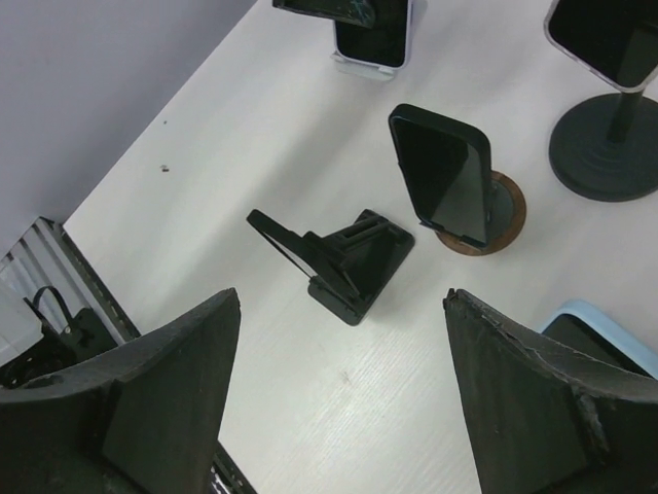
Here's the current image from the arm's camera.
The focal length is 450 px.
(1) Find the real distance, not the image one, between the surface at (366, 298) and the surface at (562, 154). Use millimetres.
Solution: ~238 millimetres
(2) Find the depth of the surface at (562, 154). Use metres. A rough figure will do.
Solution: ~0.42 metres
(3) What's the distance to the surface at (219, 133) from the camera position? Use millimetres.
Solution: ~624 millimetres
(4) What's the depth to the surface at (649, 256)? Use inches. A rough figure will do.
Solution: ~15 inches
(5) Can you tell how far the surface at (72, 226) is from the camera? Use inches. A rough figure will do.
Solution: ~27 inches
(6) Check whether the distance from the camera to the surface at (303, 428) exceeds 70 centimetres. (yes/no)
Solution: no
